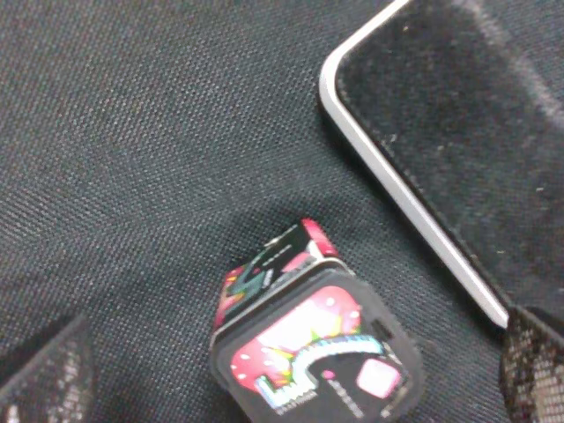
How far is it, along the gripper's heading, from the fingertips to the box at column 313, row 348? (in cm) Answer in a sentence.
The remaining forward travel before the fingers are even with the box at column 313, row 348 is 0.5 cm.
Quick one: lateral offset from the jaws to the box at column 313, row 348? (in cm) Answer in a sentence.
The left/right gap between the gripper fingers and the box at column 313, row 348 measures 0.3 cm right.
